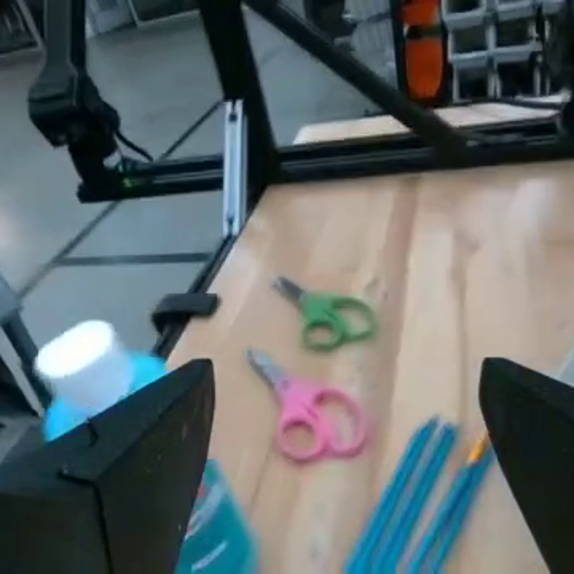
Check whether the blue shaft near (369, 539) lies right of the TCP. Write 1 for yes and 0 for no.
1
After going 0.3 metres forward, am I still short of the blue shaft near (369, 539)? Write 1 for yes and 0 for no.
0
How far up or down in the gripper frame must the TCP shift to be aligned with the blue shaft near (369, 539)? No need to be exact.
0.16 metres down
